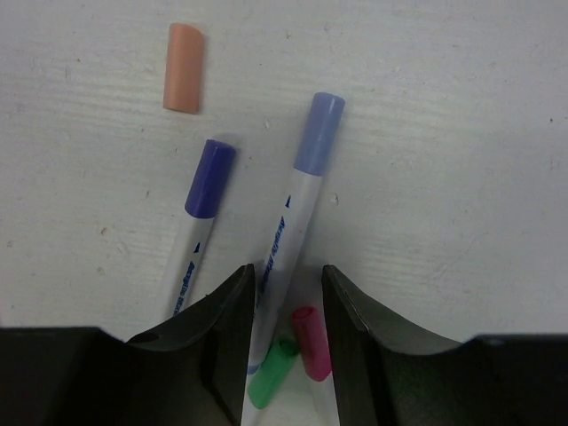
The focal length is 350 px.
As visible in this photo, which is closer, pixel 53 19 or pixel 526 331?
pixel 53 19

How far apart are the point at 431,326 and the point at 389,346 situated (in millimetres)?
111

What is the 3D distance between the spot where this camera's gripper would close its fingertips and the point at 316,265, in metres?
0.013

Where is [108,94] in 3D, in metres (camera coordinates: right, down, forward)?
(-0.073, -0.050, 0.139)

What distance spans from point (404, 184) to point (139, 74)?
11.5 cm

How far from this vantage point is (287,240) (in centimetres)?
14.4

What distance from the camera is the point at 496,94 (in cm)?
13.6

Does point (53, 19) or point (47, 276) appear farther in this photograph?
point (47, 276)

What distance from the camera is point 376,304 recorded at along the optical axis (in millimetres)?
98

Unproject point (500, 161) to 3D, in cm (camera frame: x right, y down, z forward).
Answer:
(8.5, -2.3, 14.1)

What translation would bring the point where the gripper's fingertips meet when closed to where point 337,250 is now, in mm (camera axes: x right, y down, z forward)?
(21, -4, 1)

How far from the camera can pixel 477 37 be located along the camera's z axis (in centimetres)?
13.1

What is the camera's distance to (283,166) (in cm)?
14.4

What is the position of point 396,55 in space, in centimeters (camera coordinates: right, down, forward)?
(4.0, -6.3, 13.3)

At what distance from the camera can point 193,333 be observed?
7.7cm

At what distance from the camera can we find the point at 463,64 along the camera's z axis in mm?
133

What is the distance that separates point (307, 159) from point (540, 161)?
0.313 feet

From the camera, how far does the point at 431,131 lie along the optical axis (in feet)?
0.457

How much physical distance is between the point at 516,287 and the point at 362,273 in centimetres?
6.9

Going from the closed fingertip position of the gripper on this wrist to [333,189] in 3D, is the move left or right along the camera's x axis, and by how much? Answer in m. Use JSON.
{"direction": "right", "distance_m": 0.019}

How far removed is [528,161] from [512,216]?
2.3 centimetres

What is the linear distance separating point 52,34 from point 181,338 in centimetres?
13.5

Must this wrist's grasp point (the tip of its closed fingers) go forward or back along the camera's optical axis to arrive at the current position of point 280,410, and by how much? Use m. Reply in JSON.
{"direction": "forward", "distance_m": 0.019}

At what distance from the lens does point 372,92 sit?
13.7 cm
